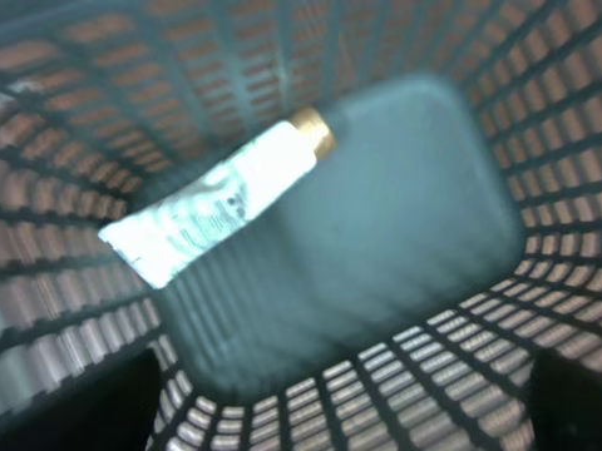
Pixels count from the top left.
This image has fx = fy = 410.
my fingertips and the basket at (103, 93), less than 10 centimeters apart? Nope.
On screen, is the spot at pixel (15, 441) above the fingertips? Nope.
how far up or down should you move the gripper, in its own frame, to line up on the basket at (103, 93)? Up by 3.9 centimeters.
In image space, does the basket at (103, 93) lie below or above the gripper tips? Above.
